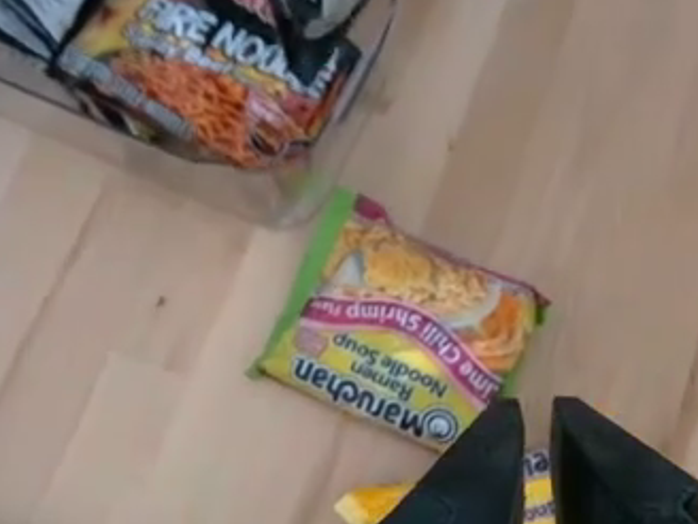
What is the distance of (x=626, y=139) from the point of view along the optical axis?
0.44m

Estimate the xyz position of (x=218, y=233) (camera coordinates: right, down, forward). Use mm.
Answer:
(-75, -16, 432)

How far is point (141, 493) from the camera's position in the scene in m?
0.39

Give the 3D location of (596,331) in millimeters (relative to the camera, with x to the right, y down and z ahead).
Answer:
(152, 42, 405)

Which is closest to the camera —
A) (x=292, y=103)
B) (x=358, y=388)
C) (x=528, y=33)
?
(x=358, y=388)

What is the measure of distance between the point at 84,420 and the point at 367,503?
16.3cm

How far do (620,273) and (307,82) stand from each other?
222mm

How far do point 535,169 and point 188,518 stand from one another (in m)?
0.29

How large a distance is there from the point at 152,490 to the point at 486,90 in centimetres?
31.5

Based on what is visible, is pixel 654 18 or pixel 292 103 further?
pixel 654 18

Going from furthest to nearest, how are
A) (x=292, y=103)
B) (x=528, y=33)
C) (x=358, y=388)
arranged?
(x=528, y=33) → (x=292, y=103) → (x=358, y=388)

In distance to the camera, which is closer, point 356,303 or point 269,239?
point 356,303

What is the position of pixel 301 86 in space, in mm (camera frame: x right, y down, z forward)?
(-25, -100, 414)

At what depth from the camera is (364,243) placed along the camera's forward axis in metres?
0.40

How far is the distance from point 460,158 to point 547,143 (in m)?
0.06

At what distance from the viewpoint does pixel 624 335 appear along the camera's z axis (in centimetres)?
40.3

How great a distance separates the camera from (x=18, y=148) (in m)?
0.45

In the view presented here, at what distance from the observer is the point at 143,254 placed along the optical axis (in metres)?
0.43

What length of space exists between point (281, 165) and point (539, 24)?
0.21 m

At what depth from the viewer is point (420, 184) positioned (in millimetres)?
437

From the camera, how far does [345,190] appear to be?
16.48 inches

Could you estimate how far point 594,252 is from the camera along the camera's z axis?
1.378ft

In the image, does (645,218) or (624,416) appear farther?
(645,218)
